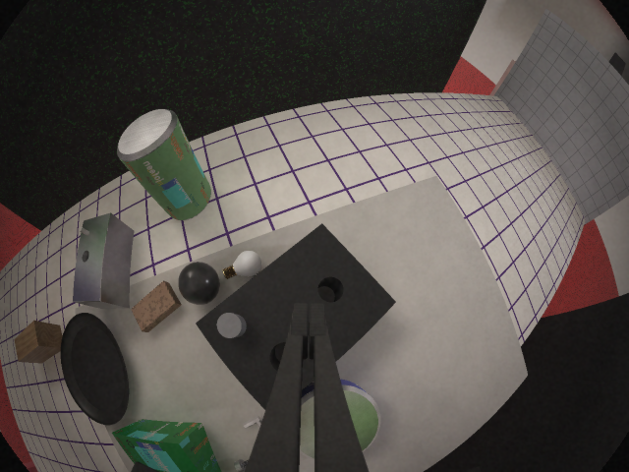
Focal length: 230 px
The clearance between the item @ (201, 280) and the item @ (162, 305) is 15 mm.
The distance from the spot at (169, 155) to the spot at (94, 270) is 152 mm.
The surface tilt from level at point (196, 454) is 90°.
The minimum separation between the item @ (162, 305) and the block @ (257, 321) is 42 mm.
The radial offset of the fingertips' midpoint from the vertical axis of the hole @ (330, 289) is 33 mm.
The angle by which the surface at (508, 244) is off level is 0°.
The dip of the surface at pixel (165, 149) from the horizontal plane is 90°.
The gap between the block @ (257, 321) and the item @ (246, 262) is 10 mm.
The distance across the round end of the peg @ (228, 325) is 19 mm.
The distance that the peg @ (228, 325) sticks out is 18 mm.
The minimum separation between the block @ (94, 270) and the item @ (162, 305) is 15 mm.
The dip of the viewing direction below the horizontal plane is 67°.
